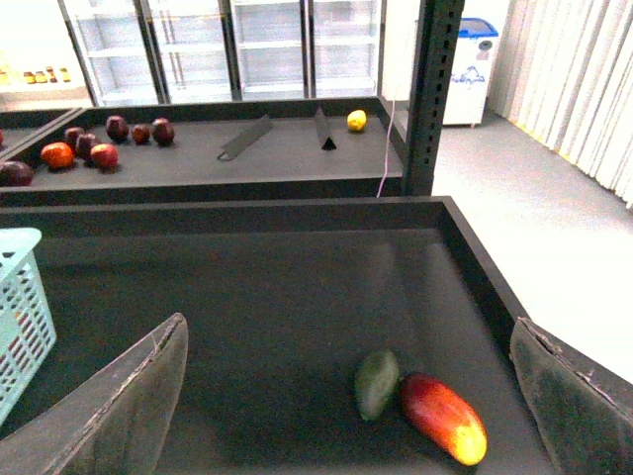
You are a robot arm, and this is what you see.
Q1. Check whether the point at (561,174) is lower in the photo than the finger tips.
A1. No

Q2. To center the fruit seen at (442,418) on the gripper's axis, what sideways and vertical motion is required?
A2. Right 13.9 centimeters and down 33.9 centimeters

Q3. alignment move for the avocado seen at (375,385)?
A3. Right 6.6 centimeters and down 33.9 centimeters

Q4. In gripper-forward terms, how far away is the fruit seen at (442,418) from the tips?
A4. Approx. 21.9 centimeters

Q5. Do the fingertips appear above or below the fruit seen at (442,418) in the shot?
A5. Above

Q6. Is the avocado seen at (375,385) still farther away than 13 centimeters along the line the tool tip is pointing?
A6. Yes

